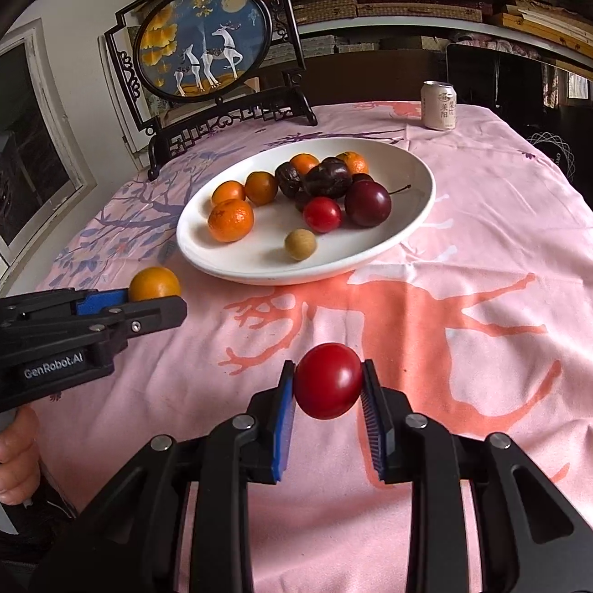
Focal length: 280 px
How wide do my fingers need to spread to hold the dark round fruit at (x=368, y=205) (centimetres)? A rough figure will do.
4 centimetres
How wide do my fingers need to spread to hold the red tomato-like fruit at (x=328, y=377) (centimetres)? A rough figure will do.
3 centimetres
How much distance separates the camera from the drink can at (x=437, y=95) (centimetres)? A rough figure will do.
36 centimetres
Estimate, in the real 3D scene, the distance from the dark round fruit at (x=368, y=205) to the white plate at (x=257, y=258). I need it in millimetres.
103 millimetres
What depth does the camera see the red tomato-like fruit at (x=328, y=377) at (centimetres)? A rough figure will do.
10 centimetres
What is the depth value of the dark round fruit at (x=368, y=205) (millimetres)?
216 millimetres
